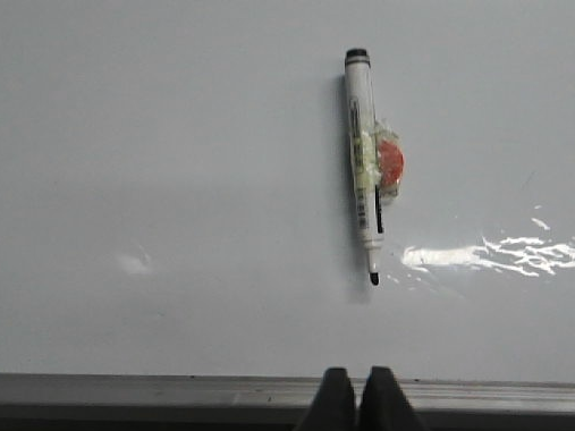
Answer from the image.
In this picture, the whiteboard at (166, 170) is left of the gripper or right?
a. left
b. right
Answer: a. left
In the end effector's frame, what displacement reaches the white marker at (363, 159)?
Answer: right 0.3 in, up 0.4 in, forward 8.5 in
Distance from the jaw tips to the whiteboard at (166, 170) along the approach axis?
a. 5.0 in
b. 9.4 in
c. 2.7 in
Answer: b. 9.4 in
